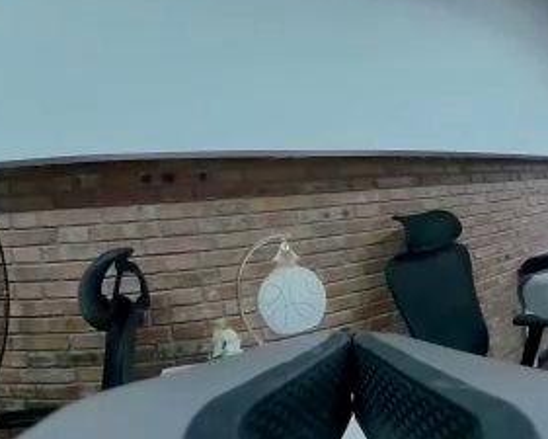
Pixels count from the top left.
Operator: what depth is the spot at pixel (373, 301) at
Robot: About 1.154 m.
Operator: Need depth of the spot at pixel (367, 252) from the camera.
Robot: The camera is 1.161 m from the spot at pixel (367, 252).
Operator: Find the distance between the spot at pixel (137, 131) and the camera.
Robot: It's about 0.890 m away.
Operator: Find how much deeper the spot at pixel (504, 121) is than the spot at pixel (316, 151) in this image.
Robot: Just about 0.216 m.
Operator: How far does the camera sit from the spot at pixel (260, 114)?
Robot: Close to 0.965 m.
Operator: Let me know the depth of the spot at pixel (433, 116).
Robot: Looks like 1.116 m.
